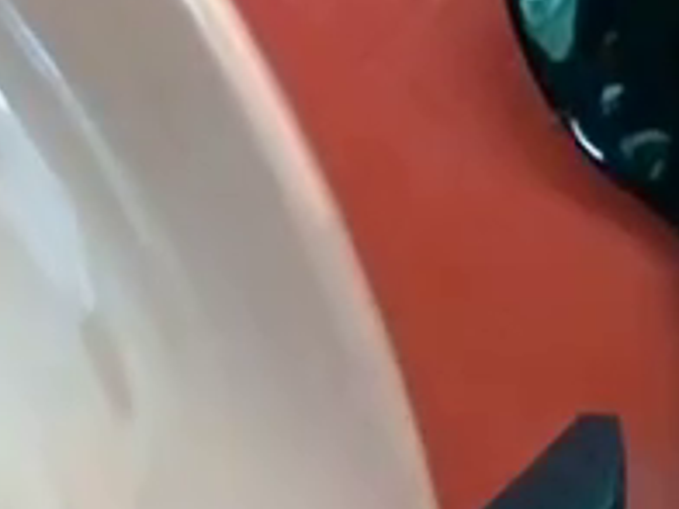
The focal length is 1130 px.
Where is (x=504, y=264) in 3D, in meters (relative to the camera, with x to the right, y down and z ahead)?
(0.016, 0.001, 0.110)

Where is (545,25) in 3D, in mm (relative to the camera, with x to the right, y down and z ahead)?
(18, -19, 95)

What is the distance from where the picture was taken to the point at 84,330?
0.118 meters

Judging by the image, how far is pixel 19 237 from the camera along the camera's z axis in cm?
11.8

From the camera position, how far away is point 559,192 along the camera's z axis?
0.349 feet

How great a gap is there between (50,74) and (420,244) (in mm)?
38

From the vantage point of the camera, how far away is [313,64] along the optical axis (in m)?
0.110

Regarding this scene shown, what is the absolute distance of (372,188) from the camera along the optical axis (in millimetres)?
112

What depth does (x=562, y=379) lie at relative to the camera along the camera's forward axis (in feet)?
0.367

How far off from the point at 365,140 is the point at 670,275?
0.105ft

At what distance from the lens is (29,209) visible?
0.117 meters

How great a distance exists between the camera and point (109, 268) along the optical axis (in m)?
0.117

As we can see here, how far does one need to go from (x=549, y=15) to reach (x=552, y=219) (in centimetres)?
2.2

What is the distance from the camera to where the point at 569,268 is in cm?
10.8

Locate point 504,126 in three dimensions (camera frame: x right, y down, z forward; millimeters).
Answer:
(16, -12, 106)

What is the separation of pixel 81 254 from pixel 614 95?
0.055 m
